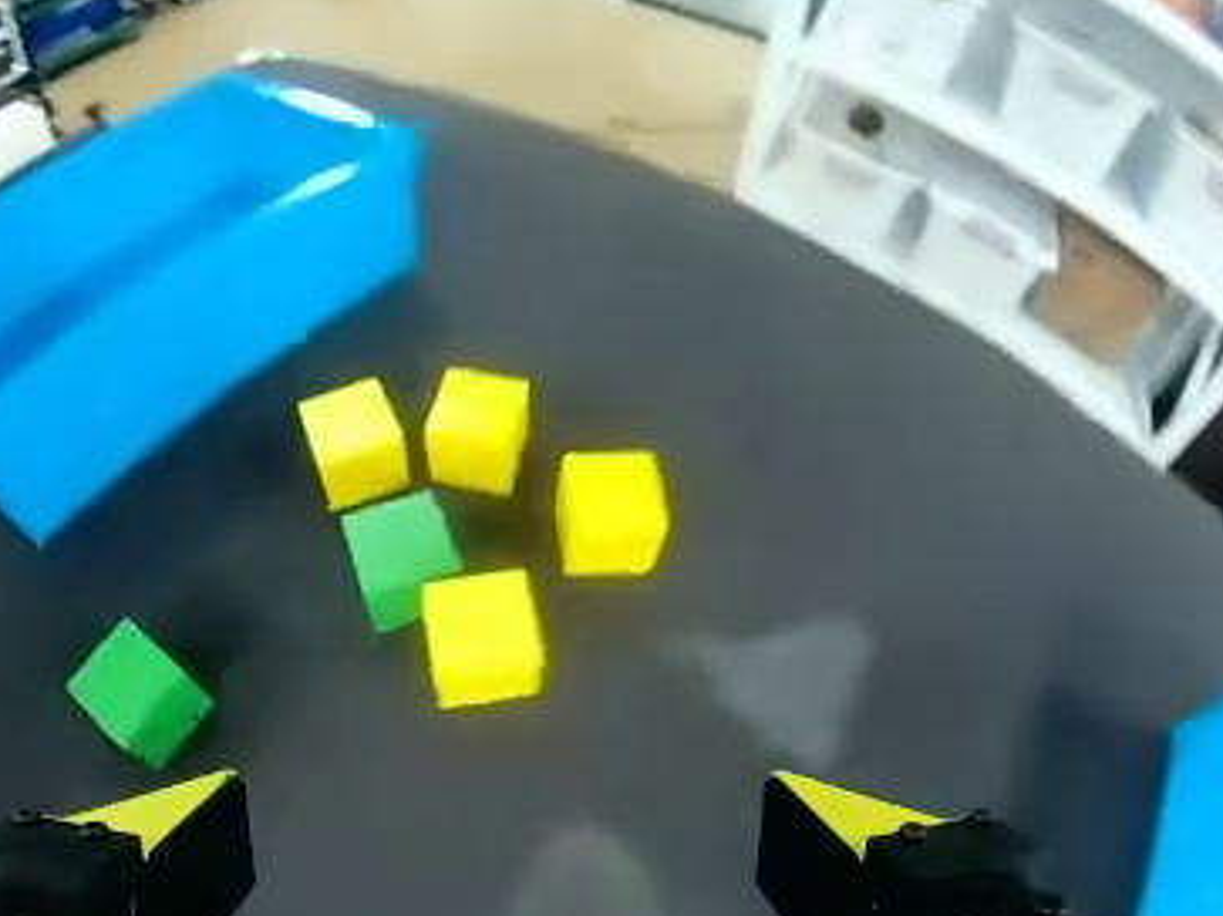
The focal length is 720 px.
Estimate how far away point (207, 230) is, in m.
0.337
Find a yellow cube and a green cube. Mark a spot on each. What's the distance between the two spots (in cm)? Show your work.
Yellow cube: pixel (483, 617), depth ≈ 19.6 cm
Green cube: pixel (129, 685), depth ≈ 17.8 cm
Gap in the image plane ≈ 10.3 cm
Depth gap = 19.6 - 17.8 = 1.8 cm
Total distance = √(gap in the image plane² + depth gap²) = √(10.3² + 1.8²) = 10.5 cm
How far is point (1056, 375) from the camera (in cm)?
116.5
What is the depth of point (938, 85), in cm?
97.6
